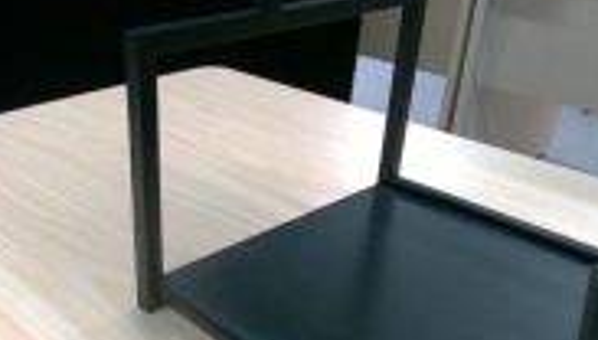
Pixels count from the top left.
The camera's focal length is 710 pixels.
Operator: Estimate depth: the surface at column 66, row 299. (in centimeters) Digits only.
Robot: 31.8
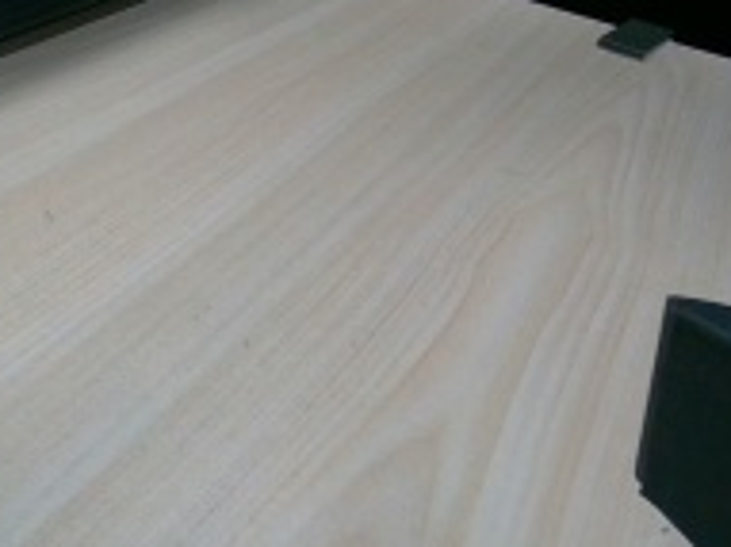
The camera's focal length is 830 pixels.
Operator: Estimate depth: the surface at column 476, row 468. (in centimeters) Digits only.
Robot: 17.5
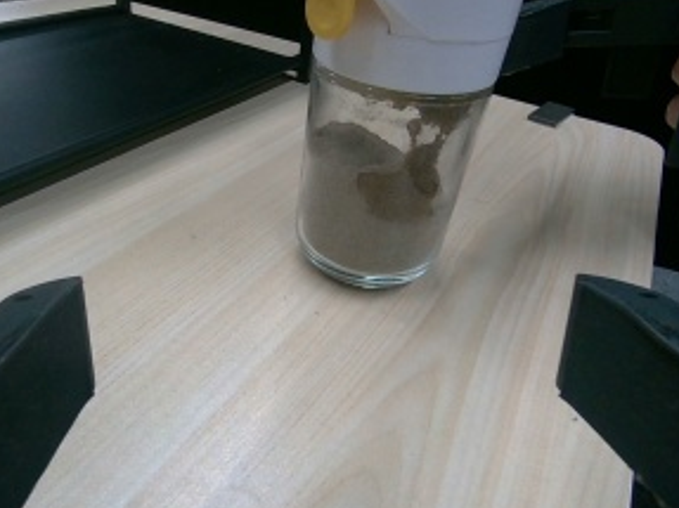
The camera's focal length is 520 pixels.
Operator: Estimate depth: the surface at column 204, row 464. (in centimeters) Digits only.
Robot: 13.3
